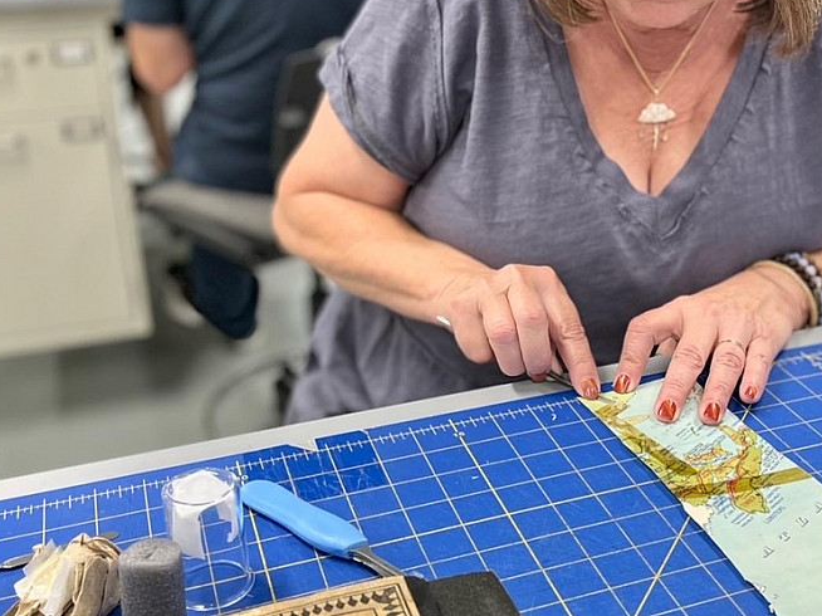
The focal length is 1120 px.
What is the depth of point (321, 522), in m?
0.772
